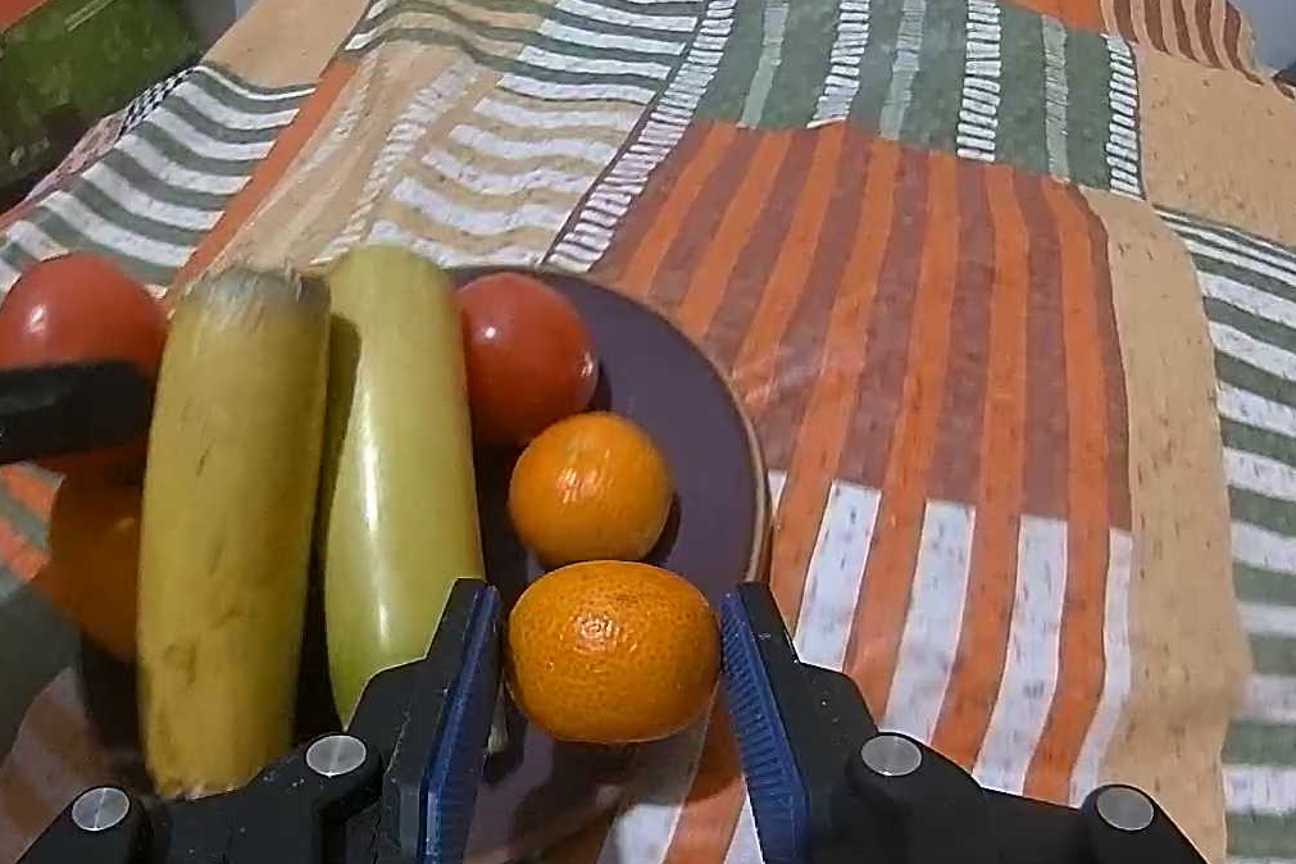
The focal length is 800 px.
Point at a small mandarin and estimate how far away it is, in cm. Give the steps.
Position in the image: (592, 490)
Endpoints: (508, 495), (672, 483)
Span in the image = √((672 - 508)² + (495 - 483)²) = 164 px
Actual span ≈ 3.7 cm
Distance = focal length · actual span / span in the image = 800 · 3.7 / 164 = 18.0 cm
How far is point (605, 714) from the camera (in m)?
0.11
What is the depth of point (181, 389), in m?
0.13
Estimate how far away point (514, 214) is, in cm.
29.0
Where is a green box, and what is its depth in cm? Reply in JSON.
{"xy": [51, 80], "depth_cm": 108.0}
